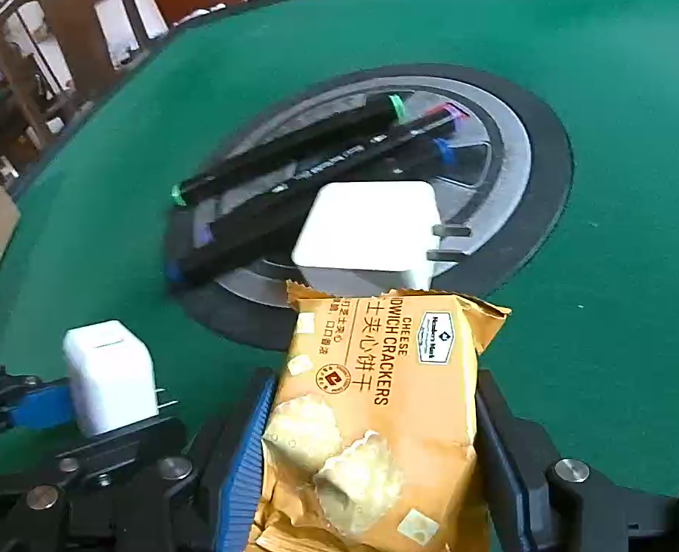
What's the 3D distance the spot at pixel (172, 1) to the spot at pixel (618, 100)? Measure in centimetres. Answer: 261.5 centimetres
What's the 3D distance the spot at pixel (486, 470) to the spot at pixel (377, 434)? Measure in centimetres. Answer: 2.5 centimetres
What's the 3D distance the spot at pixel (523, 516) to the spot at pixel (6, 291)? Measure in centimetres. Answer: 38.7 centimetres
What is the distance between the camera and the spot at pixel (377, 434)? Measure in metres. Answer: 0.096 metres
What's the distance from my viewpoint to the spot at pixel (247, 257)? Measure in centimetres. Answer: 22.8 centimetres
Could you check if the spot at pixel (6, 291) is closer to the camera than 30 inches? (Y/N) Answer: Y
